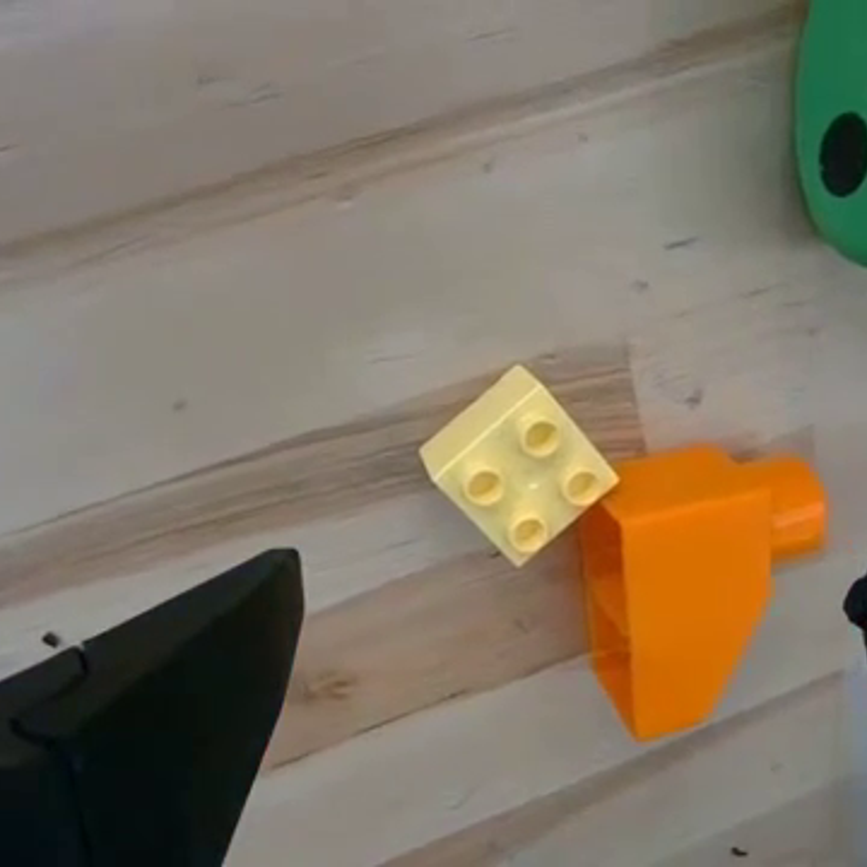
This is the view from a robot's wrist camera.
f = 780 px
A sideways reach starts at the yellow block at (514, 463) and ends at the orange block at (680, 579). Which image direction is that, left or right?
Answer:
Right
In the camera image, which way should you move to go from the yellow block at (514, 463) toward the orange block at (680, 579), left or right?
Answer:
Right
